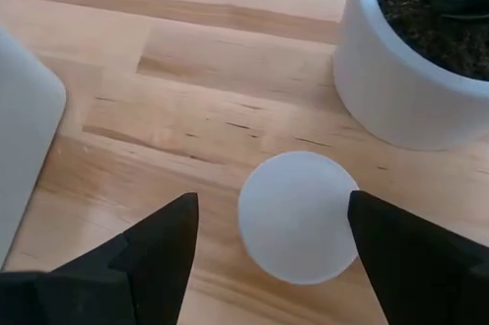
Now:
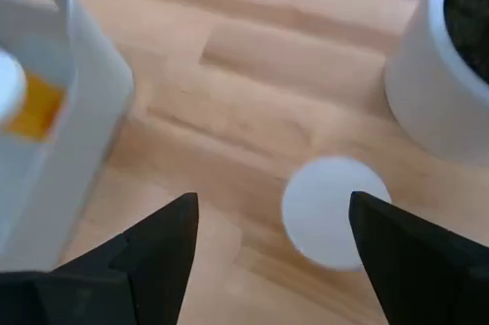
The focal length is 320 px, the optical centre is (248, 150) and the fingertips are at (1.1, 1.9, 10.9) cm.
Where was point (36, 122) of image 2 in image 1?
out of view
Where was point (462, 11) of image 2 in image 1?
out of view
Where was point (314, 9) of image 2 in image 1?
[253, 5]
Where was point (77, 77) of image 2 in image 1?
out of view
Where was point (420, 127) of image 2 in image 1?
[372, 117]
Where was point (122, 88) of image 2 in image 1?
[51, 104]
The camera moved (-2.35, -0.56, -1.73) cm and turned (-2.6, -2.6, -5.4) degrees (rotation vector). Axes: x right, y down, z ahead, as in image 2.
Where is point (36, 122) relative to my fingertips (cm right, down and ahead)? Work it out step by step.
Match in image 1: out of view, so can't triangulate
Estimated depth ≈ 19.0 cm
Right of the camera = (x - centre x) × depth / focal length = (36 - 248) × 19.0 / 320 = -12.6 cm
Down from the camera = (y - centre y) × depth / focal length = (122 - 150) × 19.0 / 320 = -1.7 cm
Offset = (right, down, depth) - fingertips = (-12.6, -1.7, 19.0) - (1.1, 1.9, 10.9) = (-13.7, -3.6, 8.1) cm
Between the fingers? no
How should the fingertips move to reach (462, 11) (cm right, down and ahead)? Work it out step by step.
Match in image 1: out of view, so can't triangulate
Estimated depth ≈ 14.5 cm
Right of the camera = (x - centre x) × depth / focal length = (462 - 248) × 14.5 / 320 = 9.7 cm
Down from the camera = (y - centre y) × depth / focal length = (11 - 150) × 14.5 / 320 = -6.3 cm
Offset = (right, down, depth) - fingertips = (9.7, -6.3, 14.5) - (1.1, 1.9, 10.9) = (8.6, -8.2, 3.6) cm
Between the fingers? no
